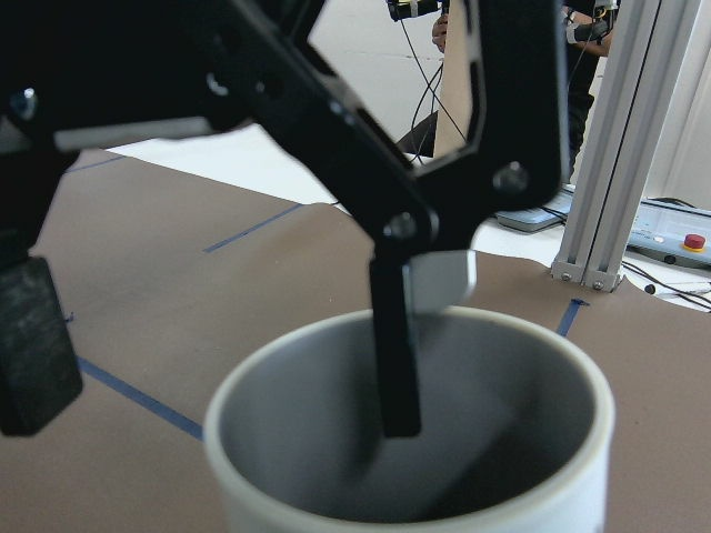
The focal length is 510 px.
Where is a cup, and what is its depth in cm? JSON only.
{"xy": [507, 458], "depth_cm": 14.2}
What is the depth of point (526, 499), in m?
0.081
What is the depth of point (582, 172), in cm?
51.4
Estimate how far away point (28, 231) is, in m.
0.108
